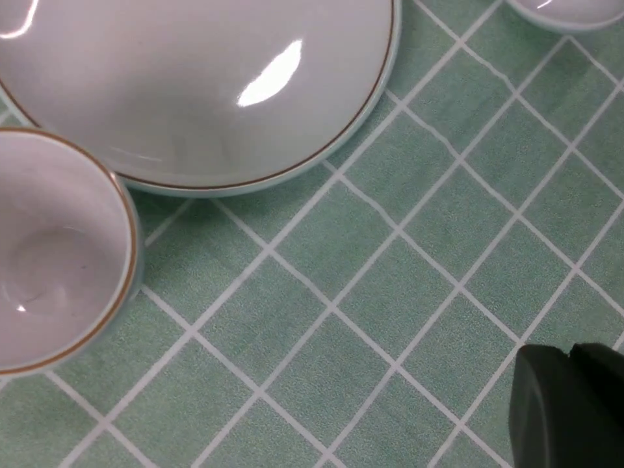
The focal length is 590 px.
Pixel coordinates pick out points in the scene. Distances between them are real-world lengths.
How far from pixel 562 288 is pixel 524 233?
0.032 m

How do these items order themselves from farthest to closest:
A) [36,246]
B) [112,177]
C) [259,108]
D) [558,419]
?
[259,108] > [36,246] > [112,177] > [558,419]

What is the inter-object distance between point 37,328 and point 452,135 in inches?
7.84

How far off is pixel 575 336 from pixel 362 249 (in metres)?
0.112

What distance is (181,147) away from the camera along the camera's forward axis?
0.250 metres

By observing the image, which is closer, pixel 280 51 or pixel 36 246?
pixel 36 246

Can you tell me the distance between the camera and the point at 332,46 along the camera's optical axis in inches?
10.60

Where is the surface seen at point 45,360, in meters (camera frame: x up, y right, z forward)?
(-0.035, -0.074, 0.166)

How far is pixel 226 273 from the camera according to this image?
0.831 feet

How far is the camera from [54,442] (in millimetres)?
230

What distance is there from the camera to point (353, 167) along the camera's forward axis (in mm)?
272

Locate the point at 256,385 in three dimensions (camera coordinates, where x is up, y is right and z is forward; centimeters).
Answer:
(-6.3, -2.3, 24.6)

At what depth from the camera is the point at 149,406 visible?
9.38 inches

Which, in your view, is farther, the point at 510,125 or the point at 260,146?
the point at 510,125

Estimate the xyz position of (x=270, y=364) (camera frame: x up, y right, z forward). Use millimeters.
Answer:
(-55, -18, 248)

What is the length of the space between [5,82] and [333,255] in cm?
14.7

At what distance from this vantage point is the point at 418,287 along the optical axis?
0.875 feet

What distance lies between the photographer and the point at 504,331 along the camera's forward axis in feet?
0.886

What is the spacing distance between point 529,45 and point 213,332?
0.214 meters

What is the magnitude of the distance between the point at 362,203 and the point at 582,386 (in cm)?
17.8

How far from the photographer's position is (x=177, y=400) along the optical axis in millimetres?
240

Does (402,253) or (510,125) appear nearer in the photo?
(402,253)

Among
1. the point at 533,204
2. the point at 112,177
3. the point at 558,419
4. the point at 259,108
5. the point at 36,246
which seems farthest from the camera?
the point at 533,204
